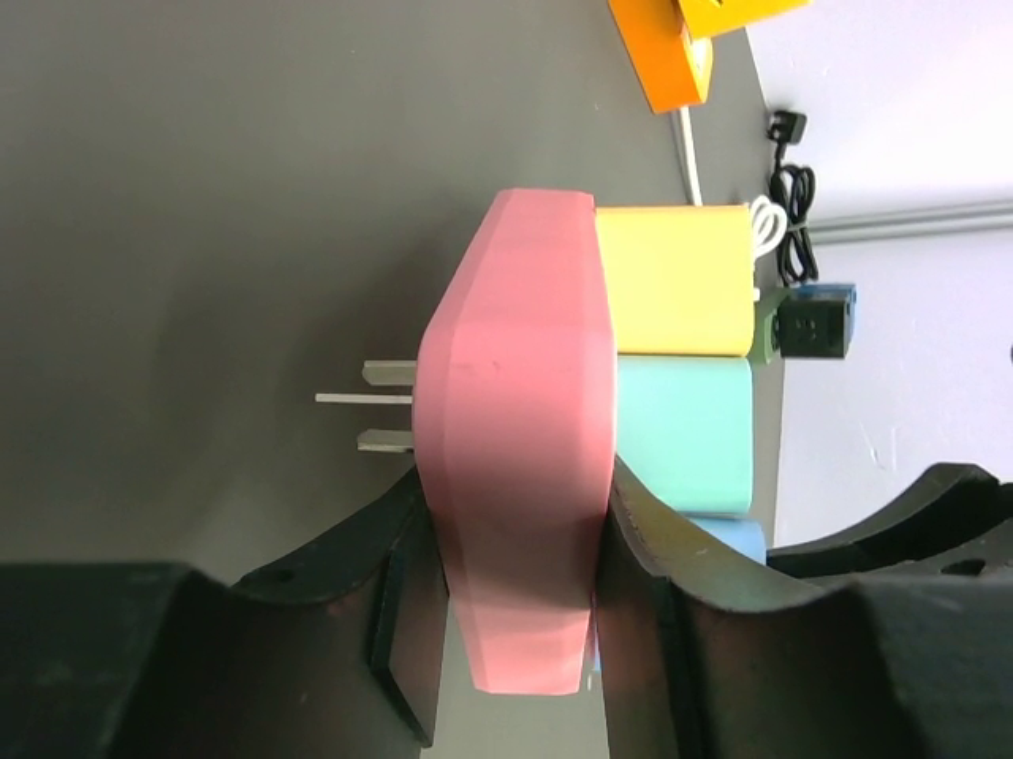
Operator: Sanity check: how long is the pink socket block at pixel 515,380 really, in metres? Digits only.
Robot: 0.132
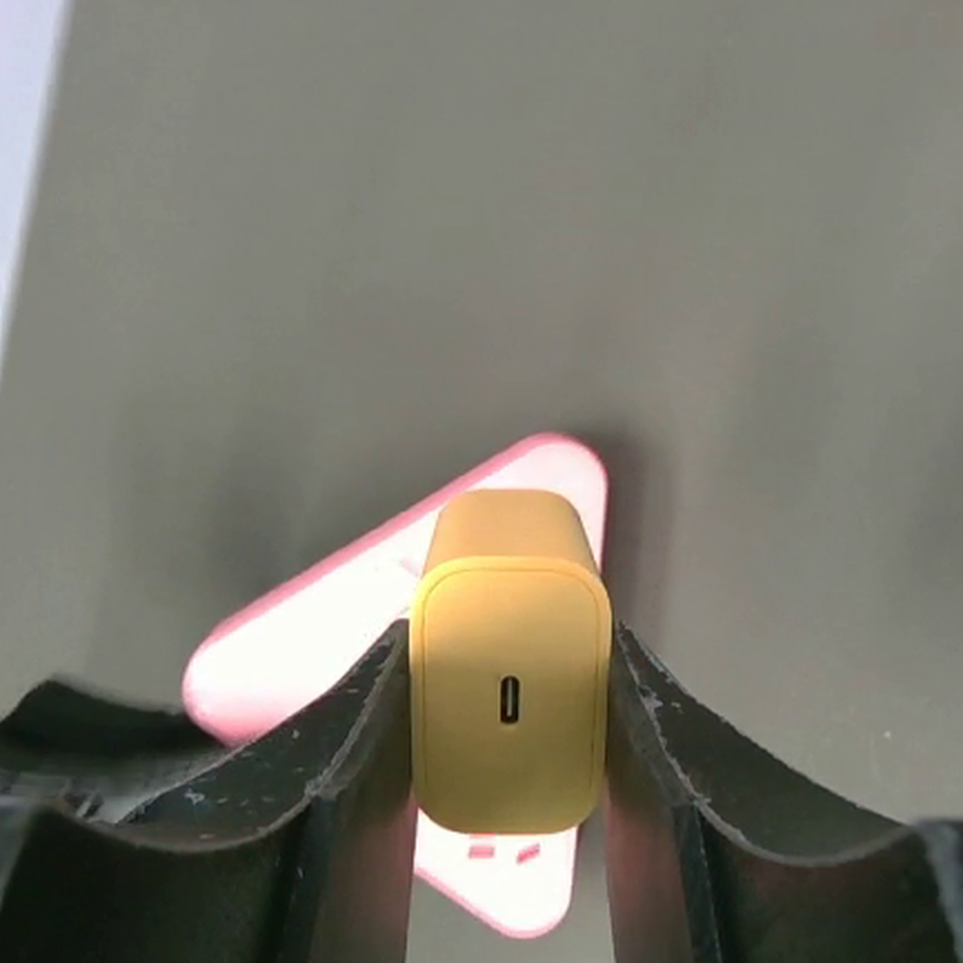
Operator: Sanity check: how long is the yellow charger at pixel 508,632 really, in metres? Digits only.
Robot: 0.055
